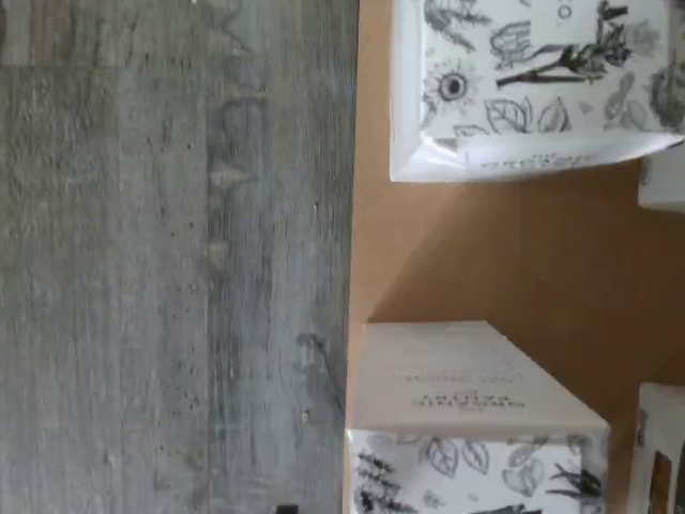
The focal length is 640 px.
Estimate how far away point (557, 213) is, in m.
0.336
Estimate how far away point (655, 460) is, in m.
0.309
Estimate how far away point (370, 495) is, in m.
0.156
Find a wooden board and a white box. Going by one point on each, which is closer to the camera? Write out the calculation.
Wooden board: pixel (558, 259), depth ≈ 33.7 cm
White box: pixel (462, 427), depth ≈ 15.7 cm
Compare the depths: 15.7 < 33.7
Closer: white box
